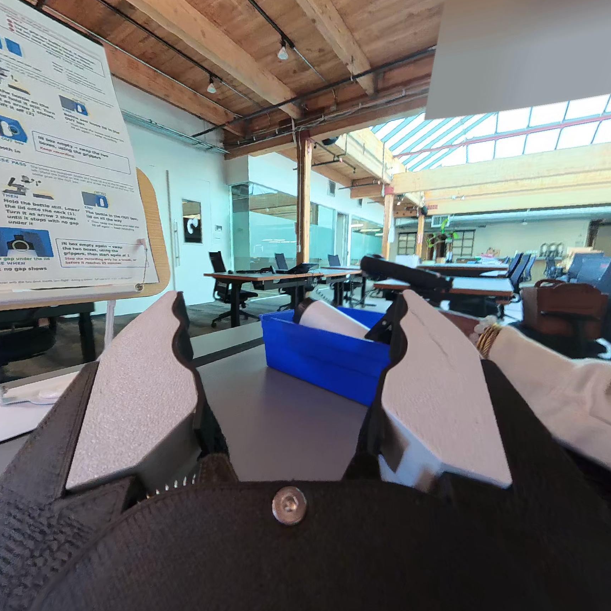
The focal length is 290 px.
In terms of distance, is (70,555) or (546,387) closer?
(70,555)

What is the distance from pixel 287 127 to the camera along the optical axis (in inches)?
195.25

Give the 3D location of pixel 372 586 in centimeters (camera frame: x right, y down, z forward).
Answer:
(0.9, 4.0, 4.1)

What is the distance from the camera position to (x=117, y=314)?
4355 mm

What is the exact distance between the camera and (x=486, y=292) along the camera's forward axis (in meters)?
1.594

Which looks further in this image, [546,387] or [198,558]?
[546,387]

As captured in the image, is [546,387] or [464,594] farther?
[546,387]

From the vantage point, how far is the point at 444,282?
40.6 centimetres

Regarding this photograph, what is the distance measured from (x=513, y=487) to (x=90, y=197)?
55.9cm

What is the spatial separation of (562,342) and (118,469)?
88.25 inches

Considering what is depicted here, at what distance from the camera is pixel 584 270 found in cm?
466.3

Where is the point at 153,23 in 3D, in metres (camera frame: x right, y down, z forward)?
(-1.723, -3.152, 3.160)

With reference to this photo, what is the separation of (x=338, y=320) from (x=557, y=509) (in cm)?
42.4

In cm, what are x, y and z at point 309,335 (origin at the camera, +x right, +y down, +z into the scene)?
(0.3, 4.9, 46.5)

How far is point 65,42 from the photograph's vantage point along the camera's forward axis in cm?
44.7

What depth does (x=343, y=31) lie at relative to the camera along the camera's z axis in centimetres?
321.4

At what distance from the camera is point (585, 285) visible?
162.9 centimetres

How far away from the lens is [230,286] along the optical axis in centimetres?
365.7

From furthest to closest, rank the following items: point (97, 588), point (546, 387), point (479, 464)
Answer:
point (546, 387) → point (479, 464) → point (97, 588)

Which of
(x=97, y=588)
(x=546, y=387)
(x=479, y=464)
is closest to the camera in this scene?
(x=97, y=588)

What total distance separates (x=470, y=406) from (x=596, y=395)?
31.2cm

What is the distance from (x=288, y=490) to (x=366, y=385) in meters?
0.377

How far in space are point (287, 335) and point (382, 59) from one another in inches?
185.86
